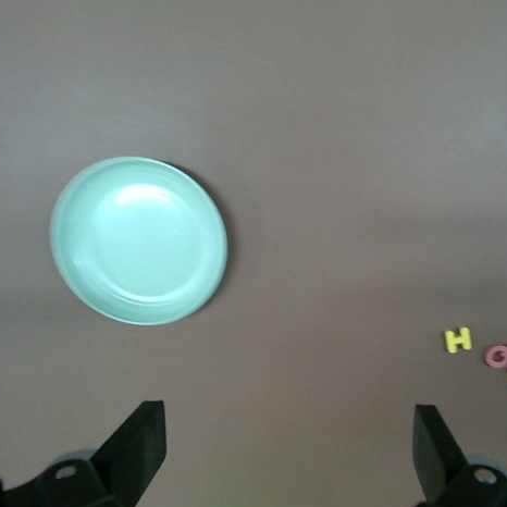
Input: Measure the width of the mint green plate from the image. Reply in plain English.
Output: Something like 20.3 cm.
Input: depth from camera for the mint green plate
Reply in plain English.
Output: The camera is 51.1 cm from the mint green plate.
